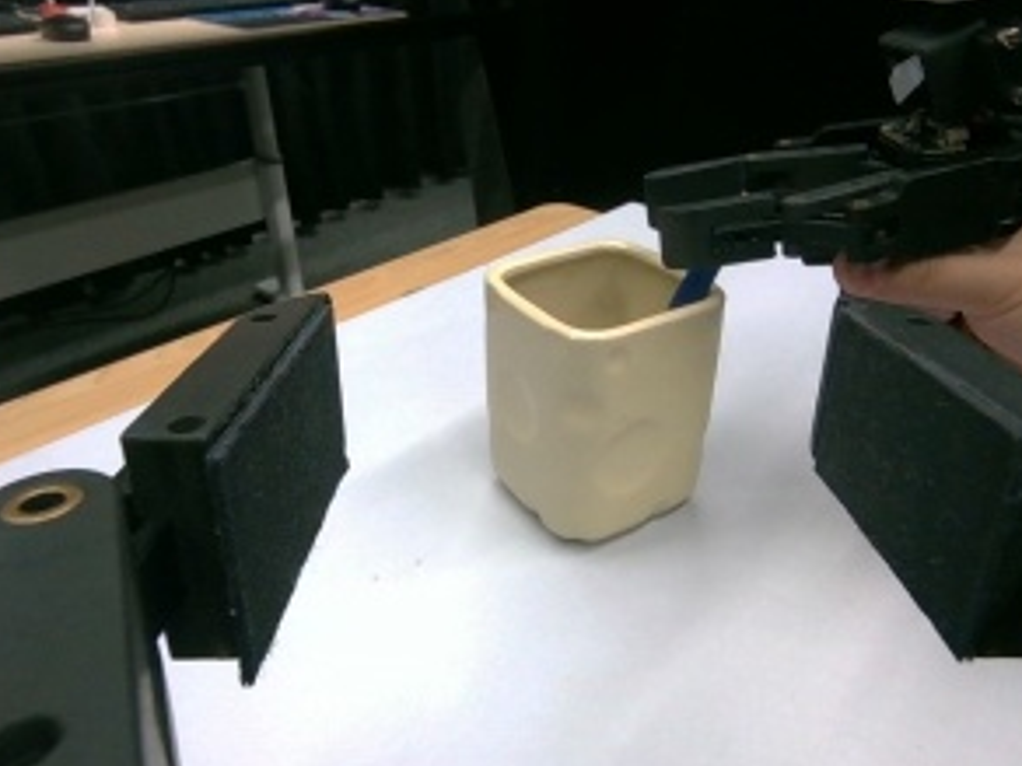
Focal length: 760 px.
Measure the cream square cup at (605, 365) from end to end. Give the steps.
Actual size ~ 13.4 cm
Edges: (605, 243), (605, 536)
Size in the image = 536 - 243 = 293 px
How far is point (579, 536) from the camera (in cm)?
33.0
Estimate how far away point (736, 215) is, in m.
0.271
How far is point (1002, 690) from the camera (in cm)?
27.2
